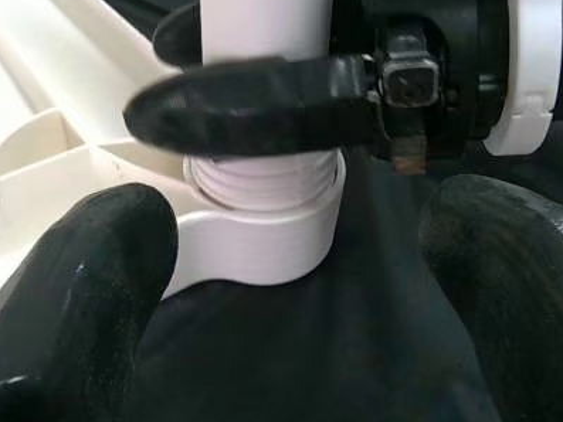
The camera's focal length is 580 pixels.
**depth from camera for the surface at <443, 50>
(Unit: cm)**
12.7 centimeters.

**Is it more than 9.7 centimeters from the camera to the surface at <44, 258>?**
Nope.

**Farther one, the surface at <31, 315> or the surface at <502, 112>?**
The surface at <502, 112>.

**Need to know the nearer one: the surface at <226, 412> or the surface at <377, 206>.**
The surface at <226, 412>.

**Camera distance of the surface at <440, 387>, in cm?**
14.7 centimeters.

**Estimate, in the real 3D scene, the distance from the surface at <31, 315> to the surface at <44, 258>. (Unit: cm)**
1.0 centimeters.

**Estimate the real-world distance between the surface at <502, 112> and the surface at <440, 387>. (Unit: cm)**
6.9 centimeters.

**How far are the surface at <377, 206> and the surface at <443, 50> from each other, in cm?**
6.9 centimeters.

